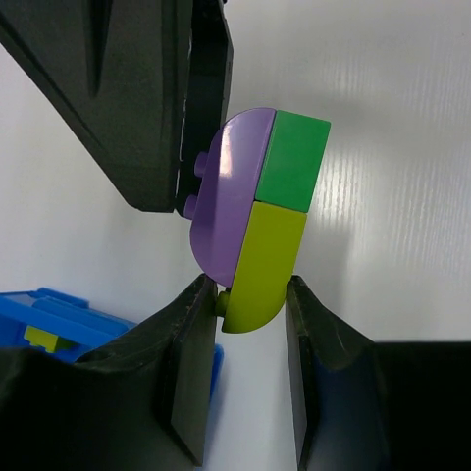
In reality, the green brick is 0.018 m wide.
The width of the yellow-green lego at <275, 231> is 0.018 m.
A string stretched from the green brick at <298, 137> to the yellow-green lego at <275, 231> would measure 0.032 m.
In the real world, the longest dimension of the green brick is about 0.031 m.
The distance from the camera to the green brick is 0.128 m.
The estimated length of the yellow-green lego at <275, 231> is 0.045 m.
